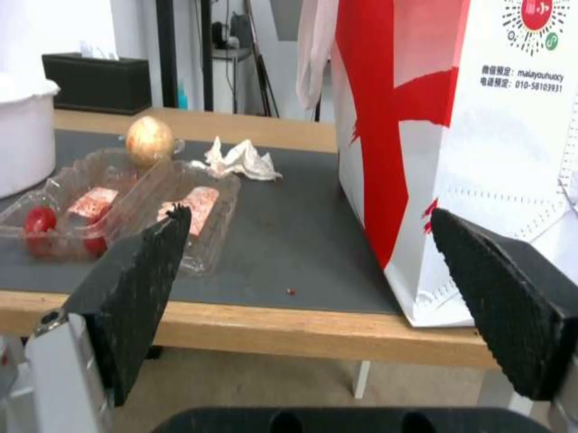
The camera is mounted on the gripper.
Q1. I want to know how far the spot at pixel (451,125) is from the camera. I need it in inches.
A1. 8.4 in.

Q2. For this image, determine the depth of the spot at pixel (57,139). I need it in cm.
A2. 55.5 cm.

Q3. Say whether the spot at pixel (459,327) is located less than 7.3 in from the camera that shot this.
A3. No.

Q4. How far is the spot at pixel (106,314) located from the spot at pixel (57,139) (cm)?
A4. 63.6 cm.

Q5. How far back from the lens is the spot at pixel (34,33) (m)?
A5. 0.793 m.

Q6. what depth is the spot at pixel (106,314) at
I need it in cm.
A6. 7.5 cm.

